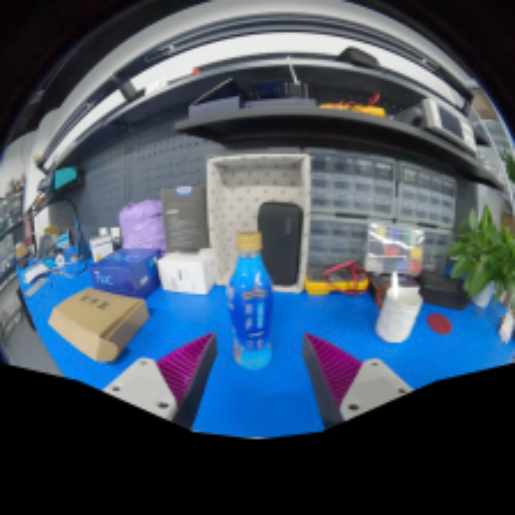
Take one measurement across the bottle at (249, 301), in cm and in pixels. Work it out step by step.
Actual size ≈ 5.7 cm
Opposite edges: (228, 301), (272, 301)
Size in the image = 272 − 228 = 44 px
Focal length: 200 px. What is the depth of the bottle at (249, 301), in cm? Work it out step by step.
Distance = focal length × actual size ÷ size in the image = 200 × 5.7 ÷ 44 = 25.9 cm
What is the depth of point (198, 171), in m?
0.737
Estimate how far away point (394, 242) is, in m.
0.463
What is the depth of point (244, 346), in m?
0.276
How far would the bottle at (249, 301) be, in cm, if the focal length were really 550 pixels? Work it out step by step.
Distance = focal length × actual size ÷ size in the image = 550 × 5.7 ÷ 44 = 71.2 cm
